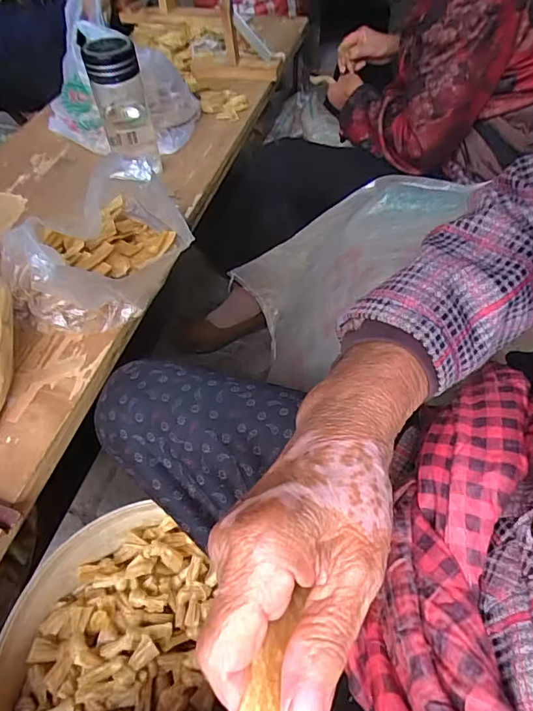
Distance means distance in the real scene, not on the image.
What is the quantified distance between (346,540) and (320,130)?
103.9 centimetres

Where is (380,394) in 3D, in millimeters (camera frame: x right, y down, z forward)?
(54, 18, 218)

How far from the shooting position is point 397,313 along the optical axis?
0.812ft

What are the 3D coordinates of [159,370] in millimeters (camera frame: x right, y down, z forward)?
(-99, 14, 431)

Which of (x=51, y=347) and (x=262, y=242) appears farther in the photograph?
(x=262, y=242)

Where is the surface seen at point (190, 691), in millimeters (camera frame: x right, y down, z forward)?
(-73, 323, 448)

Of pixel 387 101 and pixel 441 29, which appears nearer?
pixel 441 29

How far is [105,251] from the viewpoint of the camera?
0.543m

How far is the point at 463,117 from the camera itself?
28.21 inches

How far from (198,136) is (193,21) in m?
0.421

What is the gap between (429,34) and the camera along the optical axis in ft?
2.213

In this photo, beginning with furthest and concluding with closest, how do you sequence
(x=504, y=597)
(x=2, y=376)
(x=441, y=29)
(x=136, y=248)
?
1. (x=441, y=29)
2. (x=136, y=248)
3. (x=2, y=376)
4. (x=504, y=597)

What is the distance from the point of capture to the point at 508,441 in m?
0.270

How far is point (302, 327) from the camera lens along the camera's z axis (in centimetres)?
76.6

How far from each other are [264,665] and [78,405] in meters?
0.367

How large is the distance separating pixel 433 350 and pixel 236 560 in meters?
0.144

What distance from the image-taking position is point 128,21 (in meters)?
1.106

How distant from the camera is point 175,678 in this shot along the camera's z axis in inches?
18.02

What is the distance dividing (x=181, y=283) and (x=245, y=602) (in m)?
1.011

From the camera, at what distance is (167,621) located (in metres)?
0.483

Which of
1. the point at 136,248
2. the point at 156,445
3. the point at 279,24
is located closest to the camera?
the point at 156,445

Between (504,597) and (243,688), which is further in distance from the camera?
(504,597)

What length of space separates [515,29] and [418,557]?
0.744 m
